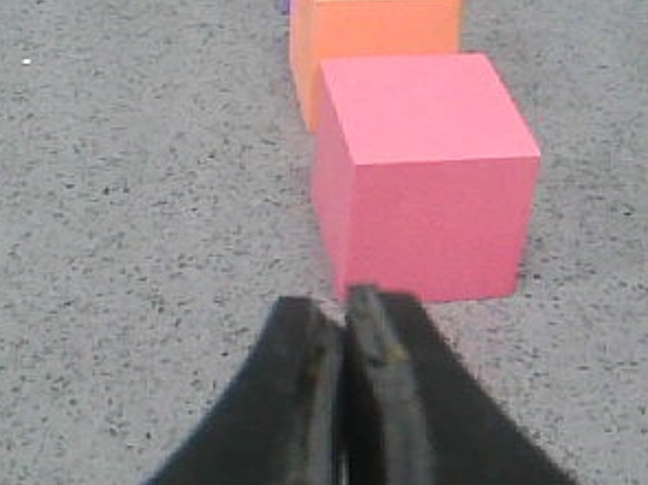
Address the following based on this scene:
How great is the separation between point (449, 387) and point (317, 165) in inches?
11.45

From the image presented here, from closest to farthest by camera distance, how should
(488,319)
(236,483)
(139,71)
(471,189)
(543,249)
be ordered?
(236,483) → (471,189) → (488,319) → (543,249) → (139,71)

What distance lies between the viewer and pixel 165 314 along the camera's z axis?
1.158ft

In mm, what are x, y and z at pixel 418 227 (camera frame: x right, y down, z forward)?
(30, -5, 342)

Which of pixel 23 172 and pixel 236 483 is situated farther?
pixel 23 172

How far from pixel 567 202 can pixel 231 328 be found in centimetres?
14.3

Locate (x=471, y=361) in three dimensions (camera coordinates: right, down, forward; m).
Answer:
(0.047, 0.037, 0.346)

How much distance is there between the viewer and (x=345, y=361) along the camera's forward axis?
117 millimetres

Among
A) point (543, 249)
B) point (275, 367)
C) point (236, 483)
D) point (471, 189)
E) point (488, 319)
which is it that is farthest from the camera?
point (543, 249)

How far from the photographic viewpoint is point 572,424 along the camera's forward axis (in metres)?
0.330

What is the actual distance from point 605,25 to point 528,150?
221 mm

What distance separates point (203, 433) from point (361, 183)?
238 millimetres

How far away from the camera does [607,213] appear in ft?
1.339

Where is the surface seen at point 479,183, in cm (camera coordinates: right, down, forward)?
(4.8, -1.8, 33.3)

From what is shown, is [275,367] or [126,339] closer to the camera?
[275,367]

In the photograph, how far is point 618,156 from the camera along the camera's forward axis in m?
0.437

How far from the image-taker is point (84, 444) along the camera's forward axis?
0.314m

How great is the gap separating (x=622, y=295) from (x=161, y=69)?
217 mm

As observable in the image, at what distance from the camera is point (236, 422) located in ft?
0.305

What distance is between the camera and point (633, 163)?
43.4 cm

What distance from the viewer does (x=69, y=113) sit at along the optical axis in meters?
0.435

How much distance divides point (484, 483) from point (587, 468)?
0.250 metres
